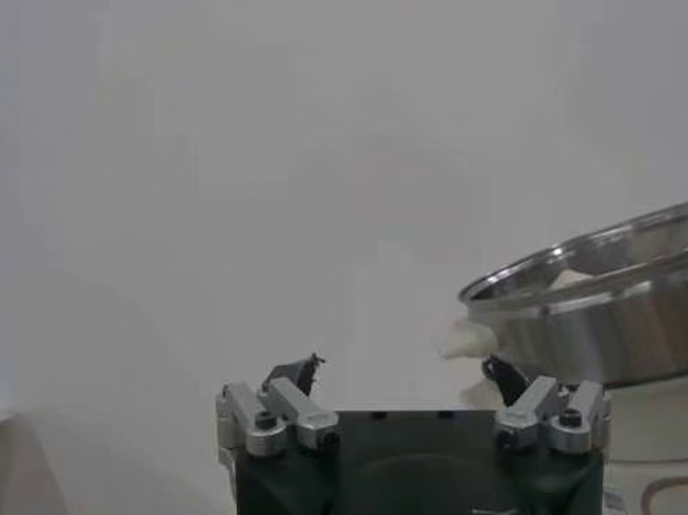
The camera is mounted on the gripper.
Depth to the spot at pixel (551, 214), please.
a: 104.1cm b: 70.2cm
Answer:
b: 70.2cm
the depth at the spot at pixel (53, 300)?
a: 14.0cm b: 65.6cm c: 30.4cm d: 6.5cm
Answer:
b: 65.6cm
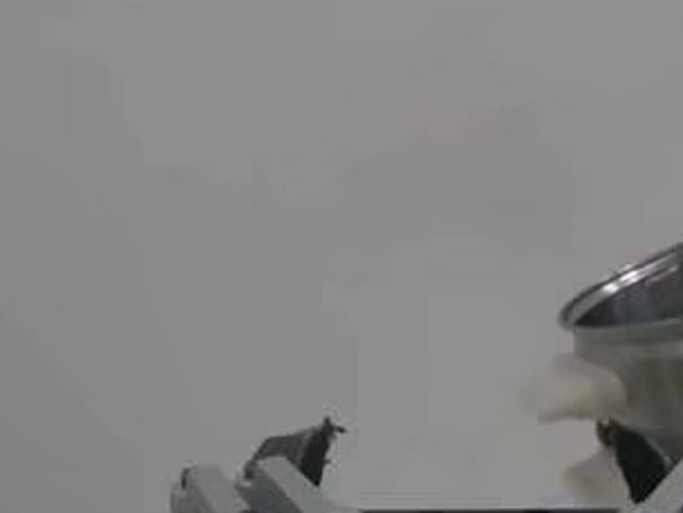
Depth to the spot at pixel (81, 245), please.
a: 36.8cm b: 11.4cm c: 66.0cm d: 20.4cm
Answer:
c: 66.0cm
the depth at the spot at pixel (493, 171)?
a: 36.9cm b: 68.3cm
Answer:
b: 68.3cm
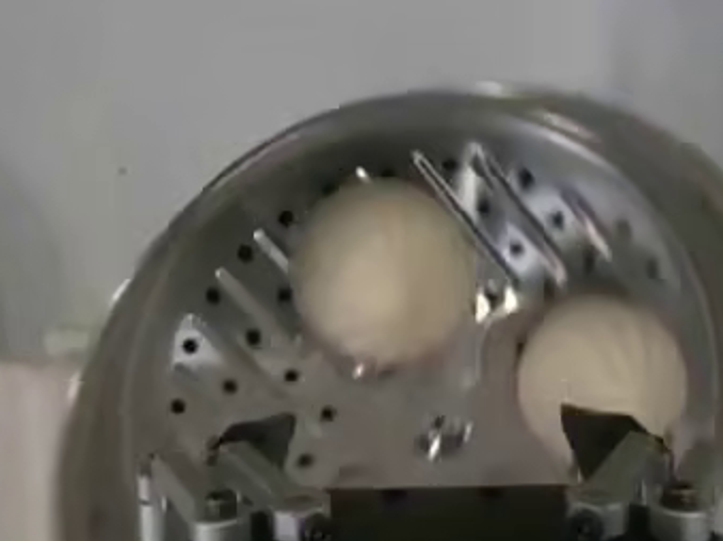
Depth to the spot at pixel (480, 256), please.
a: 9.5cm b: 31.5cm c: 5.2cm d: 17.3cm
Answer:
b: 31.5cm
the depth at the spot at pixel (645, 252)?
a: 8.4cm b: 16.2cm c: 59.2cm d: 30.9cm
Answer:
d: 30.9cm
